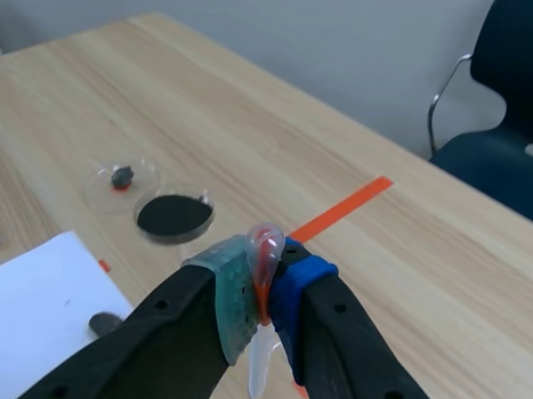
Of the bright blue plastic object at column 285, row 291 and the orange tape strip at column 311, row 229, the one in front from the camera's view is the bright blue plastic object.
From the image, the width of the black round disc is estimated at eight centimetres.
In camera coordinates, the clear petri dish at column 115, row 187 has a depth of fifty-three centimetres.
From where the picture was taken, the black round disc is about fifty centimetres away.
